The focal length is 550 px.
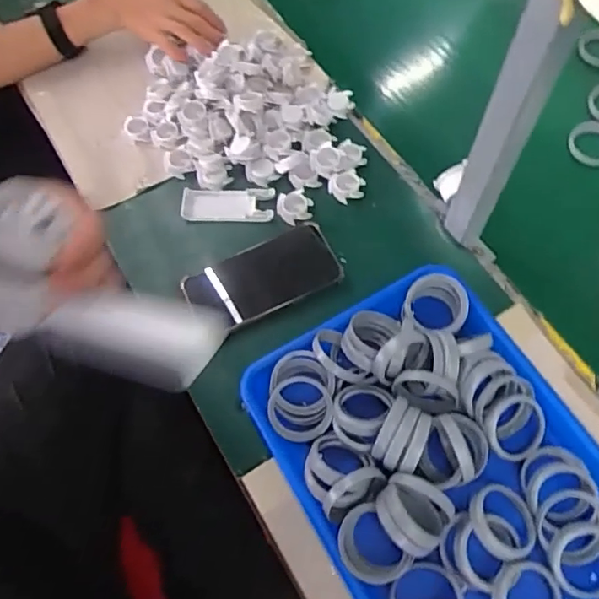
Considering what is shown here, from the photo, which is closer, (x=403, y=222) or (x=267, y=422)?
(x=267, y=422)

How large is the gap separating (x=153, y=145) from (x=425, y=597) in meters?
0.585

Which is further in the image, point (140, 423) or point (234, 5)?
point (234, 5)

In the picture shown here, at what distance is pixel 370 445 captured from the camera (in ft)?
1.614

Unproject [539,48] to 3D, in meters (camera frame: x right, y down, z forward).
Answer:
(0.165, -0.172, 0.376)

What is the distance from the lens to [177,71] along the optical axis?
740 mm

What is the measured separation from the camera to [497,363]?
0.501 m

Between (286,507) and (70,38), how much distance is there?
2.234ft

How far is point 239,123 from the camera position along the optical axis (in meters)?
0.661

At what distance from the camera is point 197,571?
1.973ft

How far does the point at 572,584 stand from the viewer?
459mm

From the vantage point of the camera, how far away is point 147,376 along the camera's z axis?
33.1 cm

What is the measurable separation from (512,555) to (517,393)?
0.136 m

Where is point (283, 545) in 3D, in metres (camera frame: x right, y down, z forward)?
(-0.015, 0.225, 0.500)

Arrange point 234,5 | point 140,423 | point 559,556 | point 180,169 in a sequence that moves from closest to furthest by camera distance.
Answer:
point 559,556, point 140,423, point 180,169, point 234,5

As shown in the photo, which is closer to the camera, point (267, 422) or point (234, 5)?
point (267, 422)

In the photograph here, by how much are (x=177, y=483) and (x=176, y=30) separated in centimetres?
57.0

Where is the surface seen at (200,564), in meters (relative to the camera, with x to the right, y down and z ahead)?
(-0.109, 0.292, 0.602)

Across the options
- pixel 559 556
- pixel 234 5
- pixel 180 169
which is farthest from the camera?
pixel 234 5

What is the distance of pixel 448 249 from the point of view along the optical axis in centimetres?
60.9

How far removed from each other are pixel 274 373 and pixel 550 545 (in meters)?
0.280

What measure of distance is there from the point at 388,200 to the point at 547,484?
1.112ft

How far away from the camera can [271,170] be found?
0.663 metres
